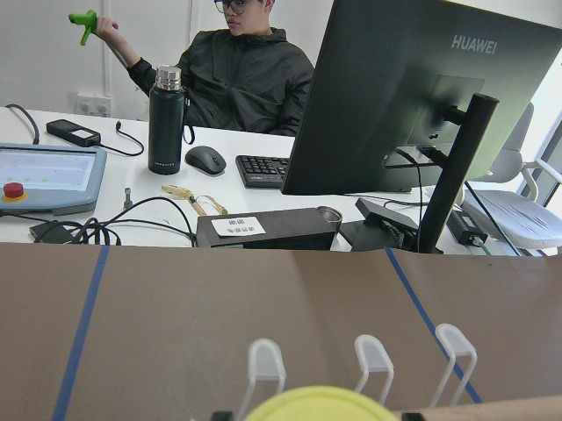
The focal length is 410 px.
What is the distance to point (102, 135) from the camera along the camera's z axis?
1005mm

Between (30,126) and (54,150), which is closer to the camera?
(54,150)

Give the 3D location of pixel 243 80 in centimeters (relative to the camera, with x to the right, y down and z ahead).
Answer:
(-13.5, -45.3, 142.4)

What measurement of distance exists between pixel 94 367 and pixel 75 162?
55.8 cm

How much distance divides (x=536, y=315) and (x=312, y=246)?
13.49 inches

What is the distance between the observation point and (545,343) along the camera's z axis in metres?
0.517

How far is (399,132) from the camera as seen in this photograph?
0.664 metres

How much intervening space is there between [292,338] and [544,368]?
305 mm

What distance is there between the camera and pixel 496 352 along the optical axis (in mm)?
487

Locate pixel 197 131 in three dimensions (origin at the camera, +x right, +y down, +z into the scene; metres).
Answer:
(-0.239, -0.220, 1.143)

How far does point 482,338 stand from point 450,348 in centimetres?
28.1

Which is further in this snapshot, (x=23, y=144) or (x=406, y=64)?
(x=23, y=144)

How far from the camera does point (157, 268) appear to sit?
49.7 centimetres

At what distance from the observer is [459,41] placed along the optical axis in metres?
0.607

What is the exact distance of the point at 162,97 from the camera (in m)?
0.813

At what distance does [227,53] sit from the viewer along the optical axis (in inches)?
57.46

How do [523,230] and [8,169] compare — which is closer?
[8,169]

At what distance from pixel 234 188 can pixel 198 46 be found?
2.731 feet

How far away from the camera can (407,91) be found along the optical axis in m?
0.617

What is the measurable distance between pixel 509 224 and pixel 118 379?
1766 mm

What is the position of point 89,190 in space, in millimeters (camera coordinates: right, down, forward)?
(-349, -33, 735)

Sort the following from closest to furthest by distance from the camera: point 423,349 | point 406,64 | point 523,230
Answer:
point 423,349 < point 406,64 < point 523,230

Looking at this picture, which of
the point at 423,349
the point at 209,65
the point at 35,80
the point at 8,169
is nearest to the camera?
the point at 423,349
